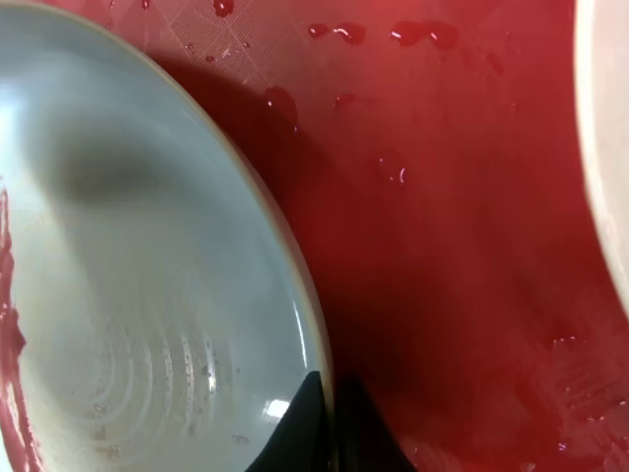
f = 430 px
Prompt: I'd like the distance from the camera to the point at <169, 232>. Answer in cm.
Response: Estimated at 10.9 cm.

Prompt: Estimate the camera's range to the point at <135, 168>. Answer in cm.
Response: The depth is 11.0 cm.

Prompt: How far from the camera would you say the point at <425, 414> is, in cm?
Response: 9.1 cm, roughly.

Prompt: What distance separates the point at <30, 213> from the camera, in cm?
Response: Approximately 12.6 cm.

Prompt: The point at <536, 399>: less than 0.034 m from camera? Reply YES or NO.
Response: NO

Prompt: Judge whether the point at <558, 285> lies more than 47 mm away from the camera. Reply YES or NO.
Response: YES

